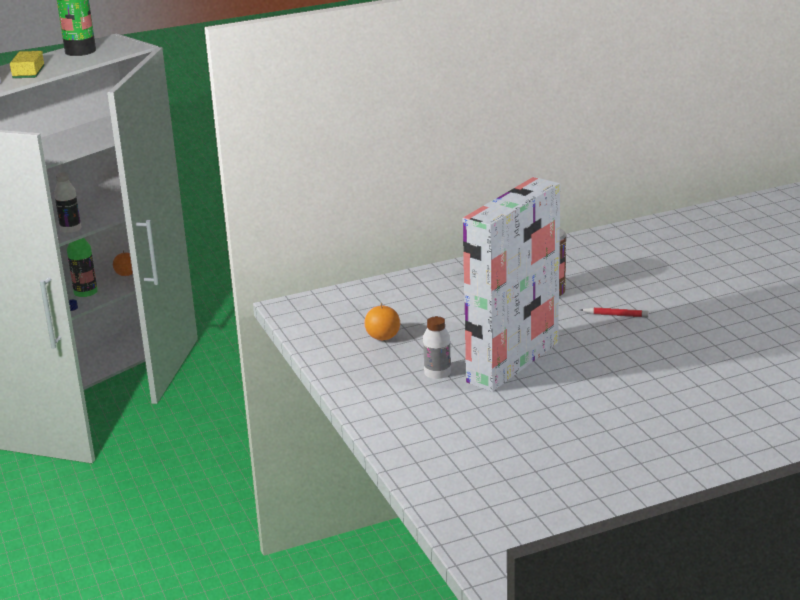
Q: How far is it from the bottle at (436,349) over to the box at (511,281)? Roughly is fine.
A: 17 cm
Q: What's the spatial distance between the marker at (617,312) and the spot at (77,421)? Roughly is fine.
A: 139 cm
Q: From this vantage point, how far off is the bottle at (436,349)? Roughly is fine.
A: 231 cm
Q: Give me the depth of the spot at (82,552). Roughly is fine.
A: 301 cm
